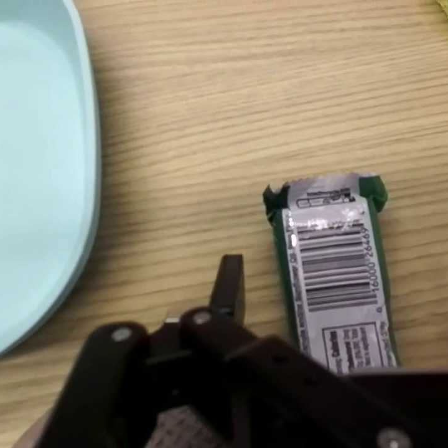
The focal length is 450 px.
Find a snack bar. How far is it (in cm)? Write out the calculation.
Location: (336, 274)
Endpoints: (281, 281), (385, 268)
Size in pixels = √((385 - 281)² + (281 - 268)²) = 105 px
True size ≈ 3.9 cm
Distance from the camera = focal length × true size / size in pixels = 450 × 3.9 / 105 = 16.7 cm
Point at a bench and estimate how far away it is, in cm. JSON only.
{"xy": [277, 112], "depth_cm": 20.8}
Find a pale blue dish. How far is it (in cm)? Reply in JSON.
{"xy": [88, 155], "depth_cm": 16.9}
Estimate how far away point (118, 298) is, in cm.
18.6
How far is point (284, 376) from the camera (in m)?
0.084
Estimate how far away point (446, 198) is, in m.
0.197
